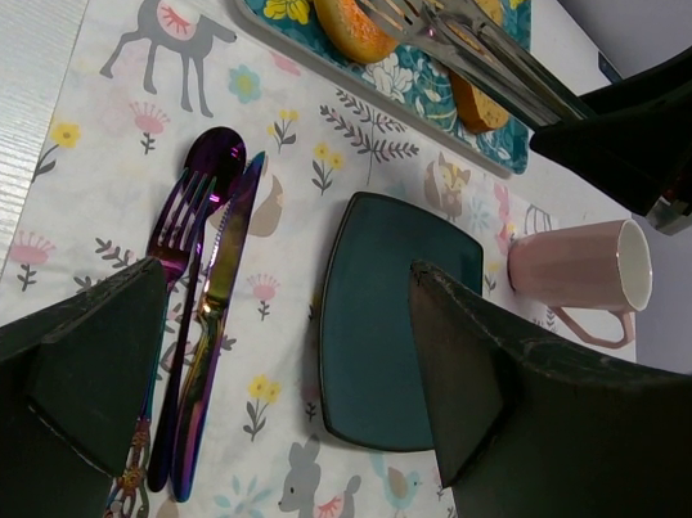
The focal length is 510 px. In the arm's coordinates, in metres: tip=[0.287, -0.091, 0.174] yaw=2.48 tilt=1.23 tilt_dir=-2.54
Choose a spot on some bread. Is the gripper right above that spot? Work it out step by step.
Bread: pixel (356, 36)
Spot straight below the gripper: (99, 295)
Gap right in the image ≈ 0.155 m
Gap up in the image ≈ 0.196 m
Image right, in the arm's axes = (cos(yaw), sin(yaw)) = (cos(2.48), sin(2.48)) = (-0.789, 0.614)
Image up, in the arm's axes = (-sin(yaw), cos(yaw)) = (-0.614, -0.789)
Move = gap right × image right + gap up × image up = 0.155 × (-0.789, 0.614) + 0.196 × (-0.614, -0.789) = (-0.243, -0.059) m
Target = tip + move = (0.287, -0.091) + (-0.243, -0.059) = (0.044, -0.150) m
Length of the move = √((-0.243)² + (-0.059)²) = 0.250 m
Lined up (within 0.02 m)? 0.250 ≥ 0.02, so no
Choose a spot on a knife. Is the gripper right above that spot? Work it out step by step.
Knife: pixel (214, 305)
Spot straight below the gripper: (99, 295)
Gap right in the image ≈ 0.068 m
Gap up in the image ≈ -0.003 m
Image right, in the arm's axes = (cos(yaw), sin(yaw)) = (cos(2.48), sin(2.48)) = (-0.789, 0.614)
Image up, in the arm's axes = (-sin(yaw), cos(yaw)) = (-0.614, -0.789)
Move = gap right × image right + gap up × image up = 0.068 × (-0.789, 0.614) + (-0.003) × (-0.614, -0.789) = (-0.052, 0.044) m
Target = tip + move = (0.287, -0.091) + (-0.052, 0.044) = (0.235, -0.047) m
Length of the move = √((-0.052)² + 0.044²) = 0.068 m
Lined up (within 0.02 m)? 0.068 ≥ 0.02, so no
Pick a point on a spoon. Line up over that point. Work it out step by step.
Spoon: pixel (216, 154)
Spot straight below the gripper: (99, 295)
Gap right in the image ≈ 0.051 m
Gap up in the image ≈ 0.083 m
Image right, in the arm's axes = (cos(yaw), sin(yaw)) = (cos(2.48), sin(2.48)) = (-0.789, 0.614)
Image up, in the arm's axes = (-sin(yaw), cos(yaw)) = (-0.614, -0.789)
Move = gap right × image right + gap up × image up = 0.051 × (-0.789, 0.614) + 0.083 × (-0.614, -0.789) = (-0.091, -0.034) m
Target = tip + move = (0.287, -0.091) + (-0.091, -0.034) = (0.196, -0.125) m
Length of the move = √((-0.091)² + (-0.034)²) = 0.097 m
Lined up before the move (within 0.02 m)? 0.097 ≥ 0.02, so no
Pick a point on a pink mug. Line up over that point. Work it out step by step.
Pink mug: pixel (591, 266)
Spot straight below the gripper: (99, 295)
Gap right in the image ≈ 0.394 m
Gap up in the image ≈ 0.039 m
Image right, in the arm's axes = (cos(yaw), sin(yaw)) = (cos(2.48), sin(2.48)) = (-0.789, 0.614)
Image up, in the arm's axes = (-sin(yaw), cos(yaw)) = (-0.614, -0.789)
Move = gap right × image right + gap up × image up = 0.394 × (-0.789, 0.614) + 0.039 × (-0.614, -0.789) = (-0.335, 0.211) m
Target = tip + move = (0.287, -0.091) + (-0.335, 0.211) = (-0.048, 0.120) m
Length of the move = √((-0.335)² + 0.211²) = 0.396 m
Lined up before the move (within 0.02 m)? 0.396 ≥ 0.02, so no
